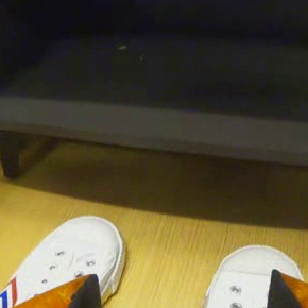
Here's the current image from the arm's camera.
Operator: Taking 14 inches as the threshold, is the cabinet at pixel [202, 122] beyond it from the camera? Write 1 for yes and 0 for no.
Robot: 0
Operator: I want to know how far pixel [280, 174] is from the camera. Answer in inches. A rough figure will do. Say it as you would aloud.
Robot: fourteen inches
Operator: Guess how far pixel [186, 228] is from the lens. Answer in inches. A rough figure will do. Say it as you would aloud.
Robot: thirteen inches
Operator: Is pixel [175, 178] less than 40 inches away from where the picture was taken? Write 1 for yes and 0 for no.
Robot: 1
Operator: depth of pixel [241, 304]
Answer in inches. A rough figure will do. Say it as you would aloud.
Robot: nine inches
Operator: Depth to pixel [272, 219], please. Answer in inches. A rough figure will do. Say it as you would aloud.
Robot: thirteen inches
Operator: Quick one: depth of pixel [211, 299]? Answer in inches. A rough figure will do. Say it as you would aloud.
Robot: nine inches
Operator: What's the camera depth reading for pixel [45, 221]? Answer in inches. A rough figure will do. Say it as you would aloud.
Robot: thirteen inches
